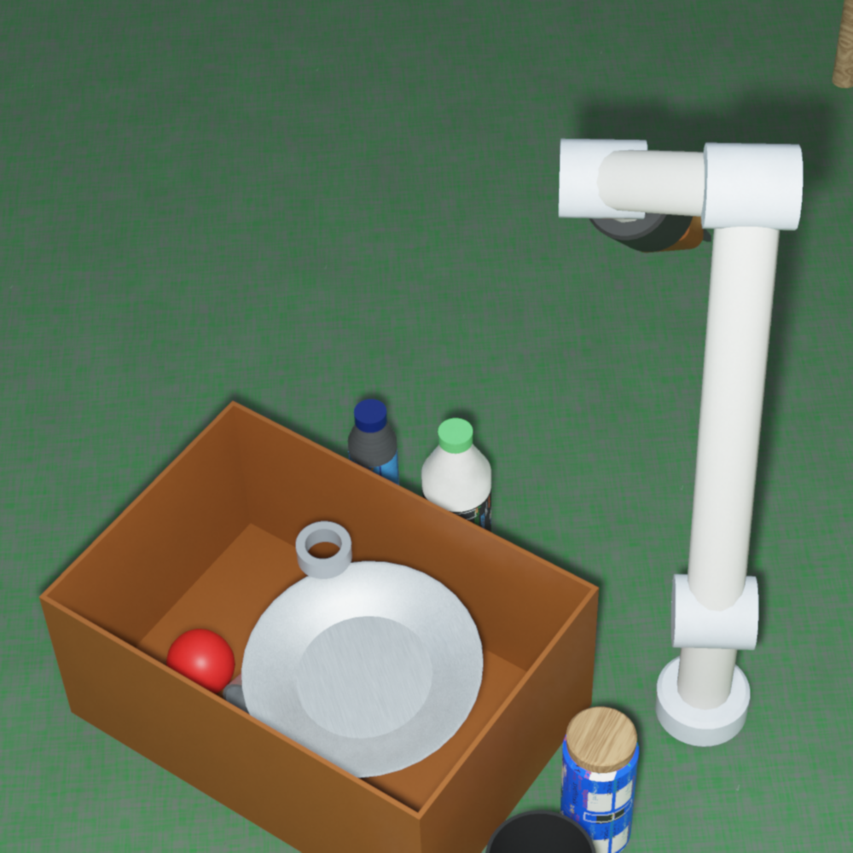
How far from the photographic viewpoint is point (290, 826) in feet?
5.569

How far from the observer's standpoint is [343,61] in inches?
95.00

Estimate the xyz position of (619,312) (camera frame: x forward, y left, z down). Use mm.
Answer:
(2128, -200, -118)

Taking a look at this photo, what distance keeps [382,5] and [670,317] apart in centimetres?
61.7

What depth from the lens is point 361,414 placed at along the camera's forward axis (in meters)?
1.871

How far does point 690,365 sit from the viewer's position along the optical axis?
2.076m

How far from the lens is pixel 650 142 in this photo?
90.68 inches

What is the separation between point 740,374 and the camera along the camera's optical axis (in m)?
1.536

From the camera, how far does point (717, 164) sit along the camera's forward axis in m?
1.448

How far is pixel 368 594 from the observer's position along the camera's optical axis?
69.59 inches

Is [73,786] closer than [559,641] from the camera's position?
No

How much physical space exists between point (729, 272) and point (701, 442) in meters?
0.158

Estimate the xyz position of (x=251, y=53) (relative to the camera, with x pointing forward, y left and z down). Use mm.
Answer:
(2428, 207, -441)

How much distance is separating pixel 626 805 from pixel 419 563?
29.8cm

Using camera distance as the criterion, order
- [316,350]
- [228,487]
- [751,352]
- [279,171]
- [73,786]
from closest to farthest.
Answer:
[751,352], [73,786], [228,487], [316,350], [279,171]

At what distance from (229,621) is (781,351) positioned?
2.079 feet

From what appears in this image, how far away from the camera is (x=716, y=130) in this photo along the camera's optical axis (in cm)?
231.5

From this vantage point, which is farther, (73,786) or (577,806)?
(73,786)

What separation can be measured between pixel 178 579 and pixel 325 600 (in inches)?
7.00

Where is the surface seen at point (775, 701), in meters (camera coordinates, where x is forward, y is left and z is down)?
(1.806, -0.307, 0.242)

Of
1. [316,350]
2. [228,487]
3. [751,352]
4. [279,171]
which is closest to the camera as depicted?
[751,352]

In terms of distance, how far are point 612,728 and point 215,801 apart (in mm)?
364
